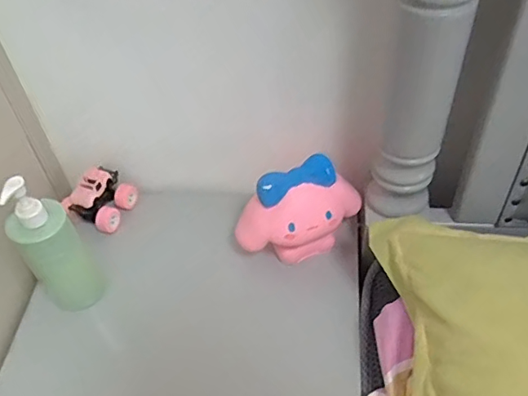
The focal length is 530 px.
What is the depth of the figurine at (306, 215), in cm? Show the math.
Edge pixels: (323, 153), (249, 251)
True size ≈ 16.2 cm
Size in the image = √((323 − 249)² + (251 − 153)²) = 123 px
Distance from the camera = focal length × true size / size in the image = 530 × 16.2 / 123 = 69.8 cm
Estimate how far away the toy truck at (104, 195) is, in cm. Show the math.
Edge pixels: (118, 172), (82, 219)
True size ≈ 8.7 cm
Size in the image = √((118 − 82)² + (219 − 172)²) = 59 px
Distance from the camera = focal length × true size / size in the image = 530 × 8.7 / 59 = 78.2 cm
